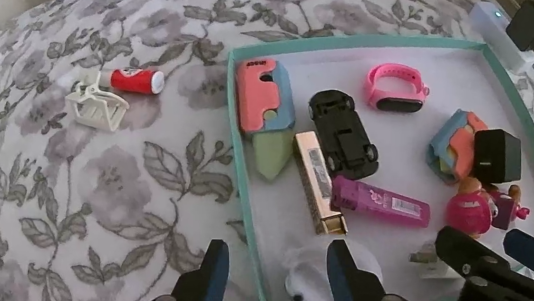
<question>Is the magenta tube seen at (379, 202) thinner than 0.9 cm across? (yes/no)</question>
<answer>No</answer>
<question>To bring the teal-rimmed tray seen at (240, 151) over to the white hair clip seen at (95, 103), does the robot need to move it down or up in the image?</question>
<answer>up</answer>
<question>To get the gold case seen at (318, 190) over to the red-and-white tube seen at (135, 80), would it have to go right or left in the image?</question>
<answer>left</answer>
<question>Horizontally in the photo, is the path from the white hair clip seen at (95, 103) to the black toy car seen at (344, 133) to the right or to the left?</question>
<answer>right</answer>
